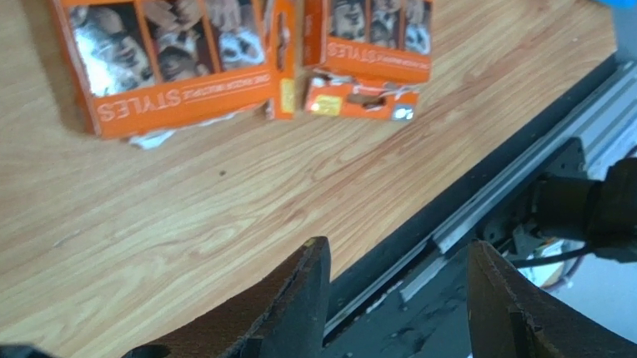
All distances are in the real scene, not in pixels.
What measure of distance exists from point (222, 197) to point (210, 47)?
0.088m

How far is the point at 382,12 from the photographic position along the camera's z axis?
1.186ft

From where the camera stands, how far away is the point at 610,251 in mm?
436

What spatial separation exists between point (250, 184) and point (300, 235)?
0.169 ft

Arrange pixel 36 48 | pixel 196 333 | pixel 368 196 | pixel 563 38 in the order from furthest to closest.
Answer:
1. pixel 563 38
2. pixel 368 196
3. pixel 36 48
4. pixel 196 333

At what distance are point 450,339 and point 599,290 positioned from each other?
0.306 metres

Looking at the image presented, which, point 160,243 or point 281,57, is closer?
point 160,243

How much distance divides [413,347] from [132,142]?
0.272 meters

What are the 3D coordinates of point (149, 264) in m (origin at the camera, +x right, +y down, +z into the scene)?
(-0.090, 0.046, 0.310)

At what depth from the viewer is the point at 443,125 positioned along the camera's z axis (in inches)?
17.58

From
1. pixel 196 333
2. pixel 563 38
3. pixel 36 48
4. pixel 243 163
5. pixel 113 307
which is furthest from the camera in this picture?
pixel 563 38

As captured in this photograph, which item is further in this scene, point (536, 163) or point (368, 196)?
point (536, 163)

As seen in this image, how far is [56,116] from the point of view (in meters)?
0.278

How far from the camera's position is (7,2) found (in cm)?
26.3

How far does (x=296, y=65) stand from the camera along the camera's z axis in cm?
35.3

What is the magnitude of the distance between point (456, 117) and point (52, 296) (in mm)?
320

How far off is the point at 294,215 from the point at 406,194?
0.106 m

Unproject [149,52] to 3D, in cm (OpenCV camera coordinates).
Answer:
(-7.9, -6.1, 27.5)

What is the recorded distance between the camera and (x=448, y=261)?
460 millimetres

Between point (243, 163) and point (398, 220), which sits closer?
point (243, 163)

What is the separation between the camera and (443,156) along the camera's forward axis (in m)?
0.450

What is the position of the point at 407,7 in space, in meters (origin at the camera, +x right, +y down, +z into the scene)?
(0.063, -0.121, 0.375)

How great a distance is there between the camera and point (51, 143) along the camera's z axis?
0.278 meters
